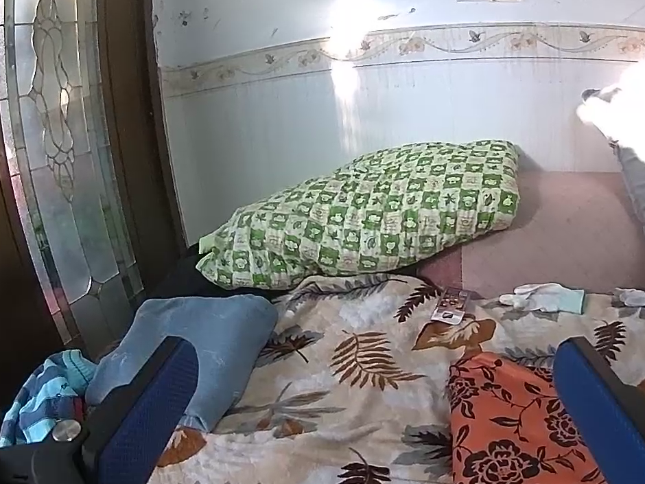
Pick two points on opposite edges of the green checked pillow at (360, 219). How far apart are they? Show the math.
Physical span ≈ 69.9 cm
Endpoints: (205, 276), (517, 162)
Span in the image = sqrt((517 - 205)^2 + (276 - 162)^2) = 332 px
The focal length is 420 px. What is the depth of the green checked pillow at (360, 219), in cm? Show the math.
Distance from the camera = focal length * physical span / span in the image = 420 * 69.9 / 332 = 88.4 cm
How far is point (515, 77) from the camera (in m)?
1.007
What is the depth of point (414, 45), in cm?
105.4
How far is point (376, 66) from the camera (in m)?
1.098
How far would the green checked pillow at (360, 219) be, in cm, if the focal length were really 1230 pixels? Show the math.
Distance from the camera = focal length * physical span / span in the image = 1230 * 69.9 / 332 = 259.0 cm
